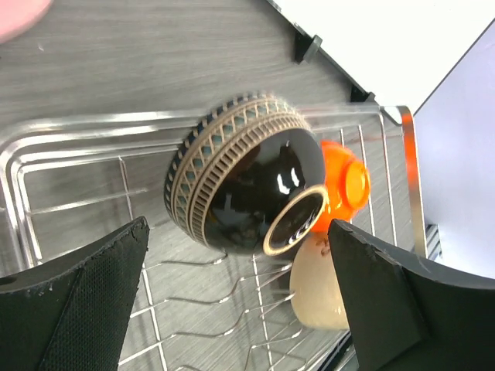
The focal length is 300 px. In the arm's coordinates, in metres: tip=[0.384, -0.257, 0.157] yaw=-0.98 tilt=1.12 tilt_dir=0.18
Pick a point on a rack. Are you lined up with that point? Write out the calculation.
Rack: pixel (80, 174)
Spot straight below the gripper: (235, 224)
Gap right in the picture ≈ -0.044 m
Gap up in the picture ≈ 0.035 m
Picture right, in the arm's axes = (cos(yaw), sin(yaw)) = (cos(-0.98), sin(-0.98)) = (0.557, -0.830)
Picture up, in the arm's axes = (-sin(yaw), cos(yaw)) = (0.830, 0.557)
Move = gap right · picture right + gap up · picture up = -0.044 · (0.557, -0.830) + 0.035 · (0.830, 0.557) = (0.005, 0.056) m
Goal = tip + move = (0.384, -0.257) + (0.005, 0.056) = (0.389, -0.201) m
Length of the move = √(0.005² + 0.056²) = 0.056 m
Lined up (within 0.02 m)? 0.056 ≥ 0.02, so no
